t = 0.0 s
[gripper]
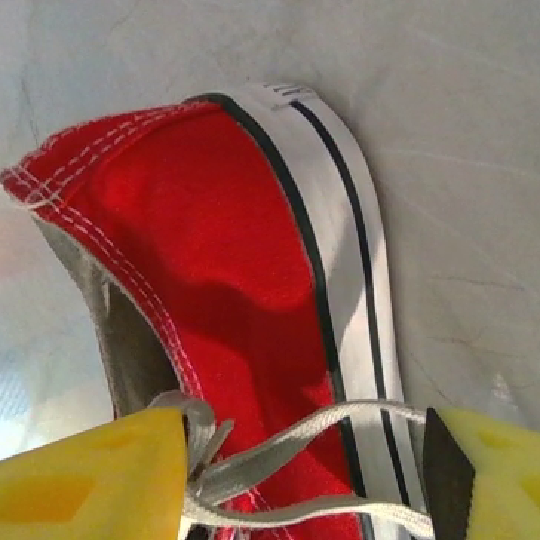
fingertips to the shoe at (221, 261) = left 1.8 centimetres / up 0.6 centimetres / forward 4.5 centimetres
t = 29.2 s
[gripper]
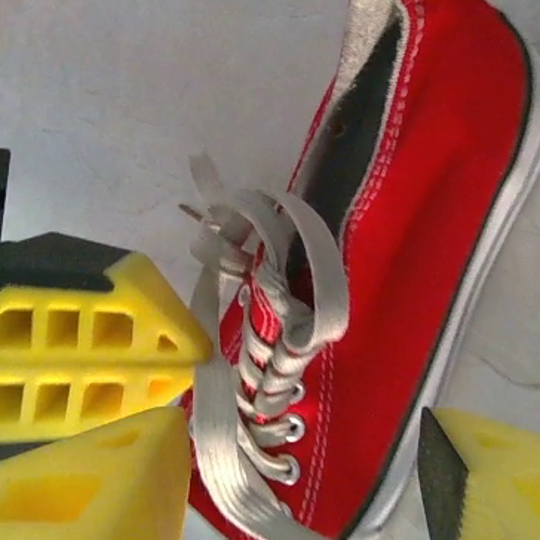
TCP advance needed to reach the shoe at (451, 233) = 8.6 centimetres
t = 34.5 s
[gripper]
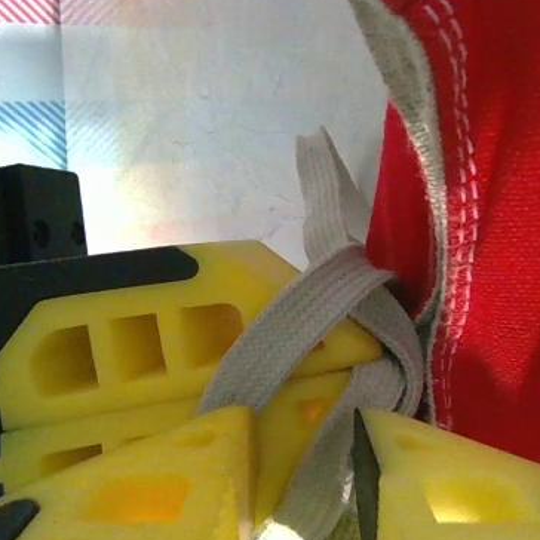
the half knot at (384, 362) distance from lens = 10.1 centimetres
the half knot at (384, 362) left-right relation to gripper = right
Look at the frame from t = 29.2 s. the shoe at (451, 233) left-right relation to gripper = right
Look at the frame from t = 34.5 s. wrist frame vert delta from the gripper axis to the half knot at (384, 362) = up 0.6 centimetres
